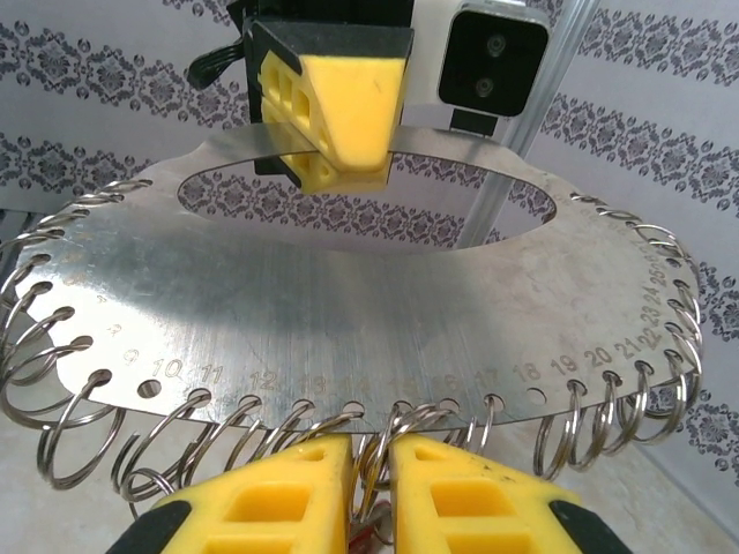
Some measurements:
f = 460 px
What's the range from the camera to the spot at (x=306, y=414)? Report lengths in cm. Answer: 8.3cm.
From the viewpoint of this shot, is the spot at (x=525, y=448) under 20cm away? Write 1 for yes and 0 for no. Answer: 0
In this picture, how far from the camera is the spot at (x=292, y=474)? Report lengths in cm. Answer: 7.2cm.
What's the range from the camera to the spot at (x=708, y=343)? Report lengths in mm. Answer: 574mm.
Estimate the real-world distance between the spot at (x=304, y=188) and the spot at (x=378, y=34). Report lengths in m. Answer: 0.062m.
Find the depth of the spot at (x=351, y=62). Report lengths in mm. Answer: 143mm.
